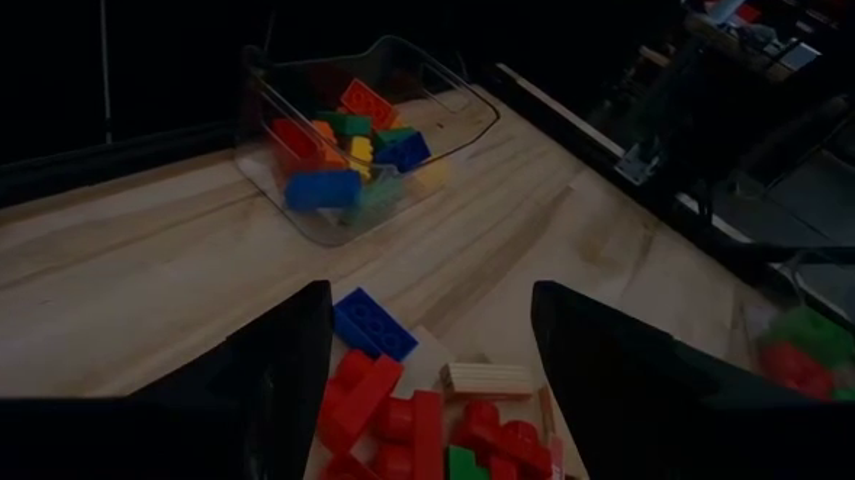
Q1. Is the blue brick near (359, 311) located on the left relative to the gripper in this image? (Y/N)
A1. Y.

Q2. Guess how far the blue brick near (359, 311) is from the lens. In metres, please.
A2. 0.362 m.

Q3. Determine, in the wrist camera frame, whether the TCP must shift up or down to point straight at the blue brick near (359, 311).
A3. Down.

